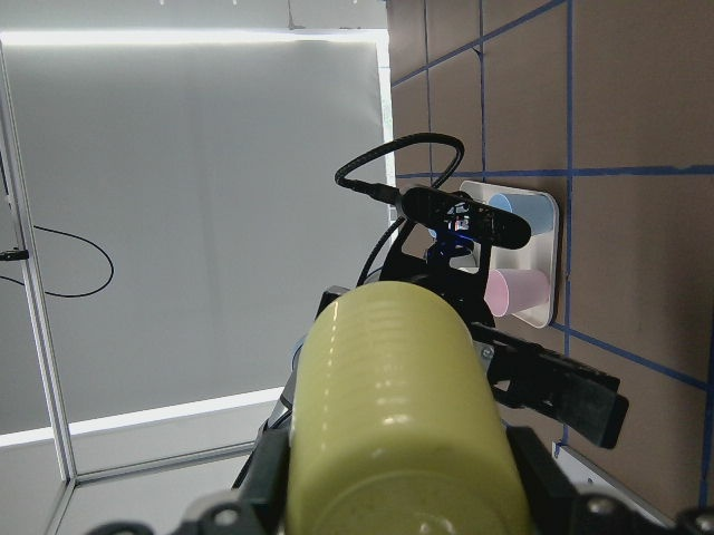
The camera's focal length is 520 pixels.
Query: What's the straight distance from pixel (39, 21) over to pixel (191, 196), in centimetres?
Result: about 75.6cm
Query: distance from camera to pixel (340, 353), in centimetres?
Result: about 14.9cm
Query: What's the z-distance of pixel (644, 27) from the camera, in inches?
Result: about 23.4in
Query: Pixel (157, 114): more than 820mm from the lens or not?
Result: yes
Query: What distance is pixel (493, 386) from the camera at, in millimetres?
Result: about 272mm
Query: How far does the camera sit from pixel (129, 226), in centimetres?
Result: about 193.8cm
